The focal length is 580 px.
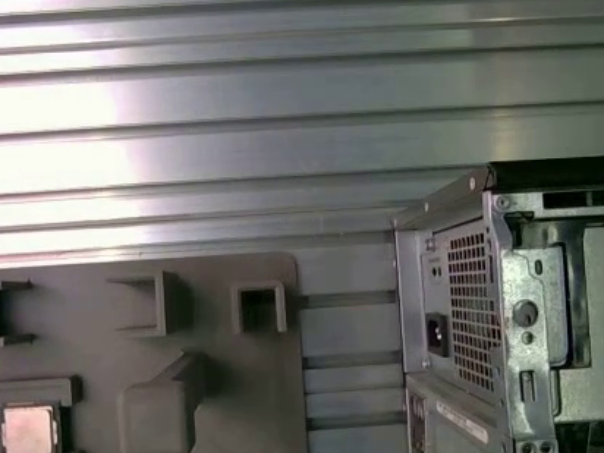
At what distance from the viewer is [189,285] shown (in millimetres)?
371

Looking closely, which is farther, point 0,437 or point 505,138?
point 505,138

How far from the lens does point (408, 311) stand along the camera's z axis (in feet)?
1.225

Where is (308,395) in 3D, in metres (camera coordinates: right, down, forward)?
(0.004, 0.110, 0.373)

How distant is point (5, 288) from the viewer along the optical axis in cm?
34.7

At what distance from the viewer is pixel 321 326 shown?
1.243 ft

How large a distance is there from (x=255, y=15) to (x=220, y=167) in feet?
0.349

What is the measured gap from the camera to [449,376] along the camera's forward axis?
325 mm

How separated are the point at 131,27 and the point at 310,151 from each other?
0.480 feet

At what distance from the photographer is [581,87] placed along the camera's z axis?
408 millimetres

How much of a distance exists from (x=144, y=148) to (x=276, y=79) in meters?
0.099

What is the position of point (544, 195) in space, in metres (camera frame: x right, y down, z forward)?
(0.091, -0.011, 0.222)

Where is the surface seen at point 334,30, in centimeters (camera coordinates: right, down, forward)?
(2.2, -13.2, 40.2)

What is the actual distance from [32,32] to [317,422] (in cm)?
32.1

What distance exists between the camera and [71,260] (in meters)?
0.374

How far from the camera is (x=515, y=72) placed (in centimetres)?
40.7

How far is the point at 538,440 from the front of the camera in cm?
20.8

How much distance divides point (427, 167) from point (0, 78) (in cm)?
29.1

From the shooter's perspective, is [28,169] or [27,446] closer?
[27,446]

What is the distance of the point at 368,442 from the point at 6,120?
1.050 feet

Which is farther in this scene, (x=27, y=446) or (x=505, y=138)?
(x=505, y=138)
